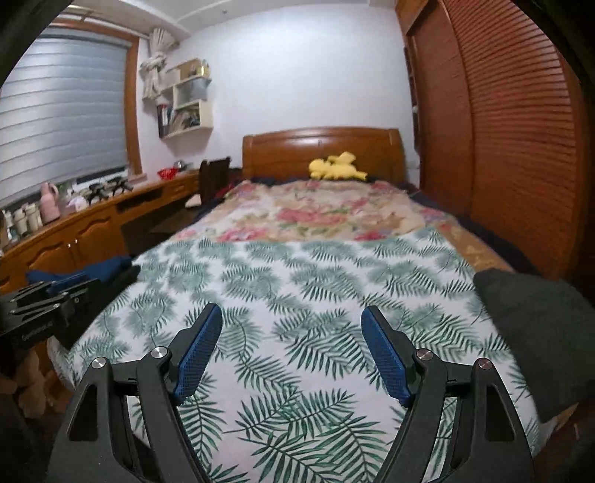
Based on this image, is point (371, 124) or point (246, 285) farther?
point (371, 124)

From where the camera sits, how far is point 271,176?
2003 mm

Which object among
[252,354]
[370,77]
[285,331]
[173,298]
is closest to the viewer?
[252,354]

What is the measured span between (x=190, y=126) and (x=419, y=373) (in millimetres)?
2444

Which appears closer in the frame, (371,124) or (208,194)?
(208,194)

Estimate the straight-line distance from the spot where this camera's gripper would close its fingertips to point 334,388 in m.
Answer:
0.240

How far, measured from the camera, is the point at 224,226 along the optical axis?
111.0cm

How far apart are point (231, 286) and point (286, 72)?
2.127m

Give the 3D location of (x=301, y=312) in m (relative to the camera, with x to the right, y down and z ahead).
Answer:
(0.023, 0.141, 0.473)

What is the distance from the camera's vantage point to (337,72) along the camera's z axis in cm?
167.1

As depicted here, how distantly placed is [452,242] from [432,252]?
9.2 cm

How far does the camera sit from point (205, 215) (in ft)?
4.481

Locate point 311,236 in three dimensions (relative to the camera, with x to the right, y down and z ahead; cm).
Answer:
(8.2, -4.0, 89.5)

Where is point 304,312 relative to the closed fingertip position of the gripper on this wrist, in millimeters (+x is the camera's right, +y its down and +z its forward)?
(29, 104, 346)

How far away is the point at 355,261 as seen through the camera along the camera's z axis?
66.3 centimetres

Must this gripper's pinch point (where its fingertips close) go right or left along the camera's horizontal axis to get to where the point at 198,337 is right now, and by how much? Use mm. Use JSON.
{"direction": "left", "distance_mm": 42}

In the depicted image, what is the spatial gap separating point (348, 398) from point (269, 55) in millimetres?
2562

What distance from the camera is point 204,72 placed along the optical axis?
1697mm

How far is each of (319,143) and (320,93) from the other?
52.6 centimetres

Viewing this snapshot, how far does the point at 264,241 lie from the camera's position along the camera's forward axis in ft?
2.882

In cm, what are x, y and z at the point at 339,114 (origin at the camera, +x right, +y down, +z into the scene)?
(45.3, -122.3, 184.1)

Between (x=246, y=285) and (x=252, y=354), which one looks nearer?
(x=252, y=354)

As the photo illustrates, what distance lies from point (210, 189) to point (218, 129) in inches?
37.99

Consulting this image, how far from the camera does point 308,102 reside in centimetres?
184.3

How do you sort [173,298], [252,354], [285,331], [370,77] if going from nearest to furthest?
[252,354]
[285,331]
[173,298]
[370,77]

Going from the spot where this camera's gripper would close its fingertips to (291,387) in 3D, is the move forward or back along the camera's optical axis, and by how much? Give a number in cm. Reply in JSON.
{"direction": "forward", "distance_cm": 16.5}

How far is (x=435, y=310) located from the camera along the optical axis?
40.4 centimetres
